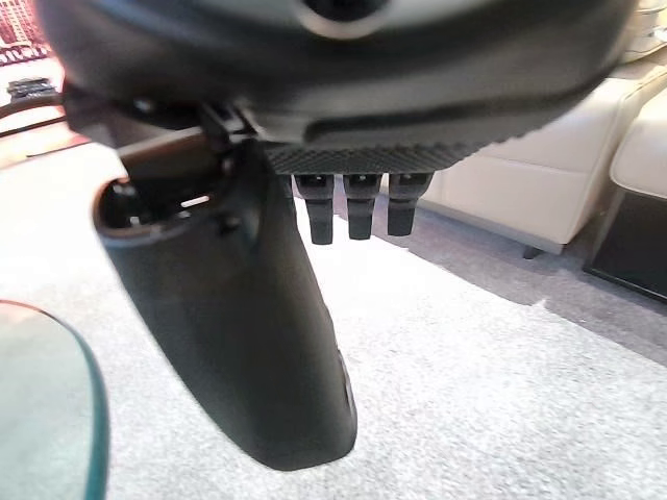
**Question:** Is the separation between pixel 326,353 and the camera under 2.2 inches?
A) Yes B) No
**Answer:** B

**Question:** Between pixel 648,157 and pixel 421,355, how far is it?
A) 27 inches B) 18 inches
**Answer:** B

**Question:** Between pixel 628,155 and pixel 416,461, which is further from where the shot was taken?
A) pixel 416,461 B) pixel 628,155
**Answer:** B

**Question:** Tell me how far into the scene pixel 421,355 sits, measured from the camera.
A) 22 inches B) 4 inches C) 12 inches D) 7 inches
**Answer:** A

